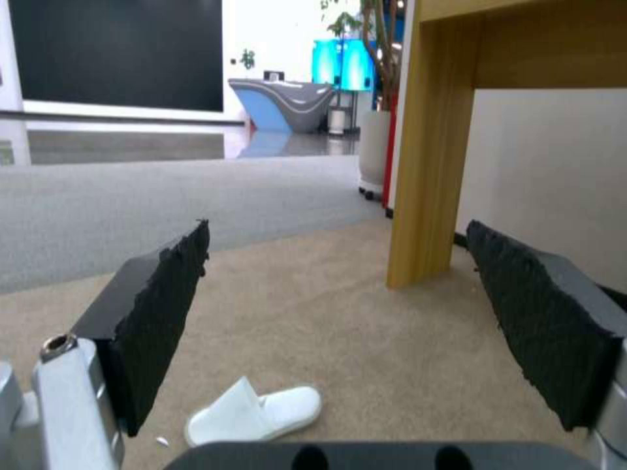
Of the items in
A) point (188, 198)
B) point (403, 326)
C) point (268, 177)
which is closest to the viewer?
point (403, 326)

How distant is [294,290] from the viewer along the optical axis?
1097 millimetres

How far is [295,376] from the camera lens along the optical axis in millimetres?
756

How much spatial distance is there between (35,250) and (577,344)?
163.5cm

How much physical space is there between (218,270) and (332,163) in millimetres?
2667

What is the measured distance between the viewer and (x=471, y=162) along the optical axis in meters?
1.499

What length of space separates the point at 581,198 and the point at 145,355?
1533mm

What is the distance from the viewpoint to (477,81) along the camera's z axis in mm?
1201

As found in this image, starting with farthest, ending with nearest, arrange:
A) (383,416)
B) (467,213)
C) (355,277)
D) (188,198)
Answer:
(188,198)
(467,213)
(355,277)
(383,416)

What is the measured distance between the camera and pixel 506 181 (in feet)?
4.561

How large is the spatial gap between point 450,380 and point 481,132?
100.8 cm

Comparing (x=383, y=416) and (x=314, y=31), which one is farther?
(x=314, y=31)

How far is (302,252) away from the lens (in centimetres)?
138.3

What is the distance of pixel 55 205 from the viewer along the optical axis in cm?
169.1

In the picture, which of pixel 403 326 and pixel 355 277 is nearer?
pixel 403 326

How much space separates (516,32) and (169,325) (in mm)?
1338

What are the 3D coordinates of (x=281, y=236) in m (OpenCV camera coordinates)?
(-0.165, 0.009, 1.555)

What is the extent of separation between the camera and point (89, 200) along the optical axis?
6.009ft

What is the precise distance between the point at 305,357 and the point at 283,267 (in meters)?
0.473

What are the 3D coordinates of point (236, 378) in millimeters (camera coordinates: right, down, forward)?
(-184, 250, 733)

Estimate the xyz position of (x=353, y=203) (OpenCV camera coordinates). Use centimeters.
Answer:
(25.8, -15.4, 217.1)

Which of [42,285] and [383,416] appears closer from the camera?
[383,416]

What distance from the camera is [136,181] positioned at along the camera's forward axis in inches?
90.06
